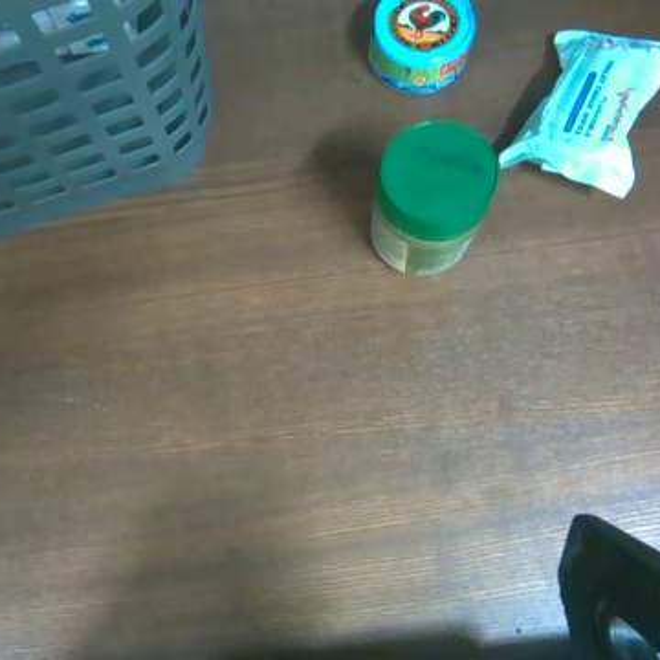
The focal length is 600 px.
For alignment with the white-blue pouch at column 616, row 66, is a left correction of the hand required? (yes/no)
no
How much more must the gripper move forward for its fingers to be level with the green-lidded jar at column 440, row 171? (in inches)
10.7 inches
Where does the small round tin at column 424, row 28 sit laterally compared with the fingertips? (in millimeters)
right by 116 millimeters
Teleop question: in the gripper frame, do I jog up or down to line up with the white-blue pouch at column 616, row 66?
up
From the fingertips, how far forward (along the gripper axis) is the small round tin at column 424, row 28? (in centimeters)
40.6 centimeters
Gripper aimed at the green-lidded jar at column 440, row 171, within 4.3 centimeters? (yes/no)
no
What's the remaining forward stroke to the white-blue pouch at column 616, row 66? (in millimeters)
364 millimeters
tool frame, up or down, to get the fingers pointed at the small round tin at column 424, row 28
up
